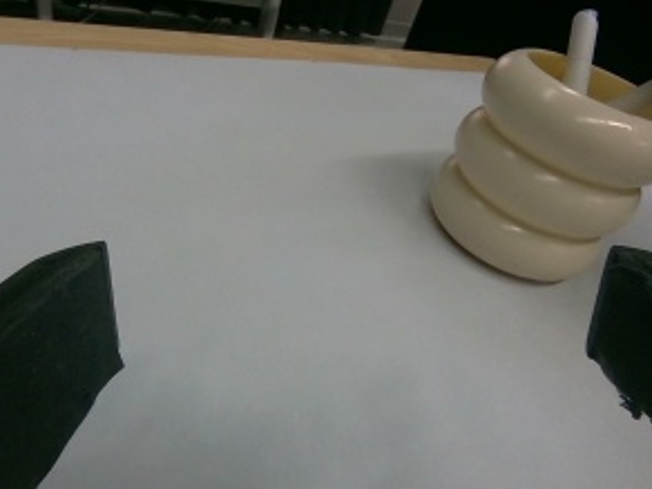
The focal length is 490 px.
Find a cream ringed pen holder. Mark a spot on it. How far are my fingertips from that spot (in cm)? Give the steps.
Where the fingertips would meet: at (347, 275), depth ≈ 11.4 cm
Cream ringed pen holder: at (554, 161), depth ≈ 22.7 cm
Ahead = object depth - fingertip depth = 22.7 - 11.4 = 11.3 cm
Right of the fingertips ≈ 10.7 cm
Down from the fingertips ≈ -4.6 cm
Total distance = √(ahead² + right² + down²) = √(11.3² + 10.7² + (-4.6)²) = 16.2 cm
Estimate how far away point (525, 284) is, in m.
0.270
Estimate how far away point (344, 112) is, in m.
0.375
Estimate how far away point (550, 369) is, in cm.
22.5
